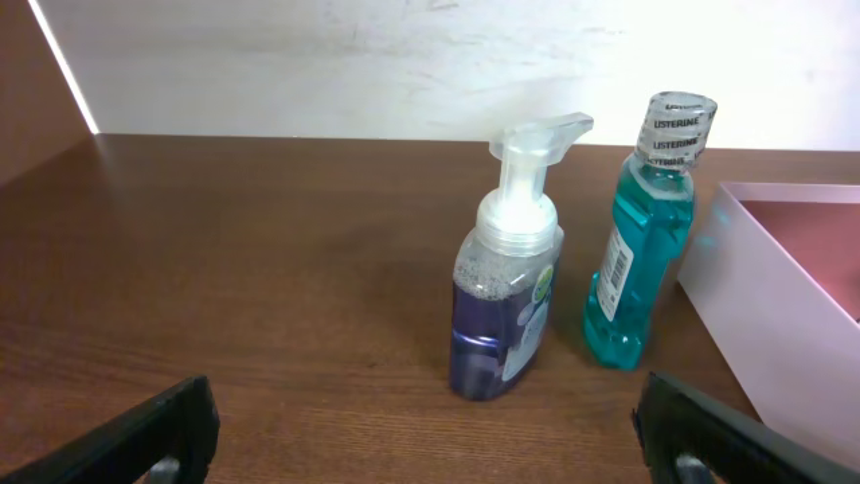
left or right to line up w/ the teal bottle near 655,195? right
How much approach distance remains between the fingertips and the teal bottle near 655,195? 149 mm
